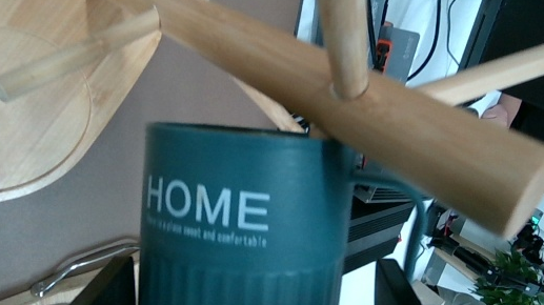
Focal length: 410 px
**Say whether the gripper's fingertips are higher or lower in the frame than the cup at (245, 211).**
lower

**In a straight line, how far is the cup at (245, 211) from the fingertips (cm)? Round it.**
6 cm

